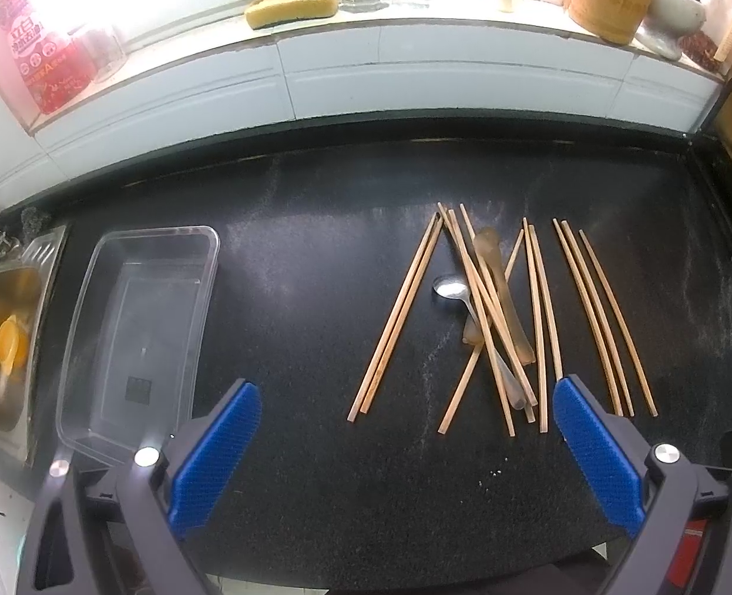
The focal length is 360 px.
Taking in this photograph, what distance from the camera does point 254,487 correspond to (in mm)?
304

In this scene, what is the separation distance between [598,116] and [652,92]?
102mm

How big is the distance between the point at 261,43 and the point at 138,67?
0.591 ft

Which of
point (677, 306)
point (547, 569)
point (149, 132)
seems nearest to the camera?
point (547, 569)

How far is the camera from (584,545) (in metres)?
0.247

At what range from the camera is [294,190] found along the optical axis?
0.432m

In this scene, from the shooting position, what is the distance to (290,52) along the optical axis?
0.334m

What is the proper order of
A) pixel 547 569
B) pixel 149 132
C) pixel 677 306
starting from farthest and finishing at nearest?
pixel 149 132, pixel 677 306, pixel 547 569

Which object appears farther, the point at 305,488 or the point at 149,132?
the point at 149,132

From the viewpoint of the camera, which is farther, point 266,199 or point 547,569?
point 266,199

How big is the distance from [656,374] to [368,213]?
38.7 cm

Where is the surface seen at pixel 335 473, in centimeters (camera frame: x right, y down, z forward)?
(-3.1, 16.2, 30.6)

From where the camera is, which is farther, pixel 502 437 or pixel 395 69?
pixel 395 69

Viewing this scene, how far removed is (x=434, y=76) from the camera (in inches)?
14.54

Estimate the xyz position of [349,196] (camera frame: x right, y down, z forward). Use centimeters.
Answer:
(-2.1, -12.1, 42.1)

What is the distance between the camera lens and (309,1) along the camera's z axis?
287 millimetres

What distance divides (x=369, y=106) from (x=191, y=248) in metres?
0.280

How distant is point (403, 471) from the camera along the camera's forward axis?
11.86 inches

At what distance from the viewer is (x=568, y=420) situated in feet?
0.318

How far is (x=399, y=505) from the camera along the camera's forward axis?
289mm

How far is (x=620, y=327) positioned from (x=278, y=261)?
1.282 feet

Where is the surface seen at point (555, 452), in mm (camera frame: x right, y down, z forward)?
(178, 153, 290)

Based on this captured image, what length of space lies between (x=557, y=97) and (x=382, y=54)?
243 mm
